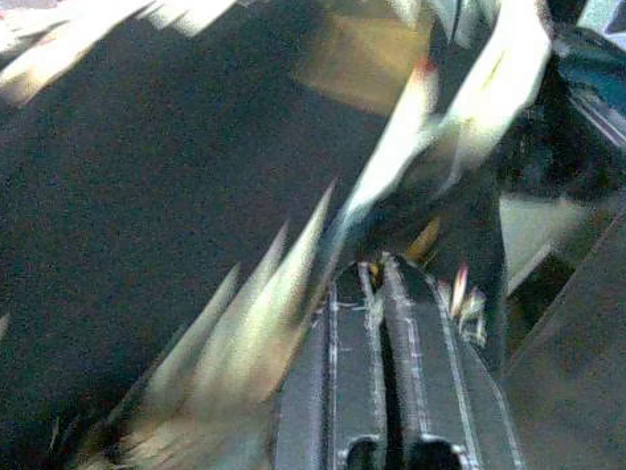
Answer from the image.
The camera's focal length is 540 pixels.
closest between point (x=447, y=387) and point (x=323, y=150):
Point (x=447, y=387)
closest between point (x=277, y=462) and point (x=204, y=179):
Point (x=277, y=462)
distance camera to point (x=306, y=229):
10.4cm
